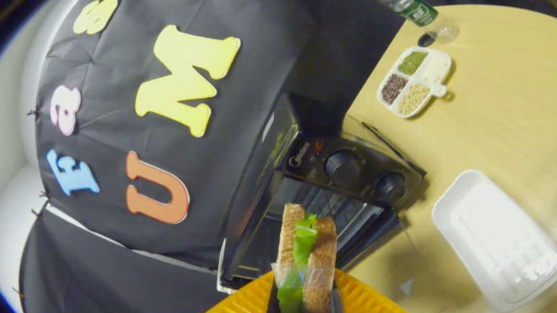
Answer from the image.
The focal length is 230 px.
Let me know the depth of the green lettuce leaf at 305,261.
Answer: approximately 10.9 centimeters
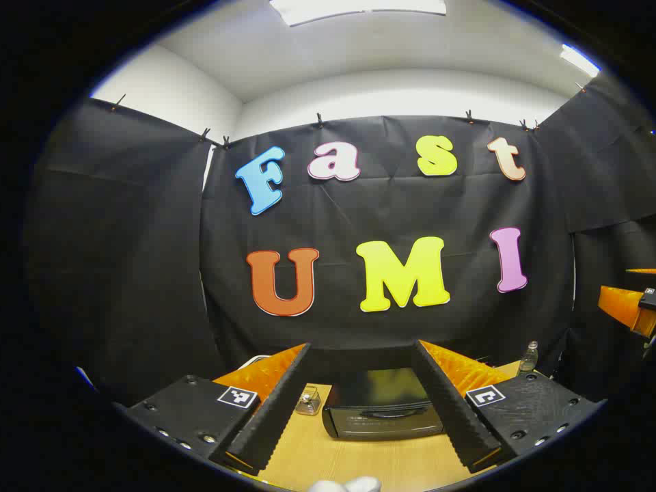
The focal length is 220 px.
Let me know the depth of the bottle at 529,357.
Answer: approximately 31.3 centimeters
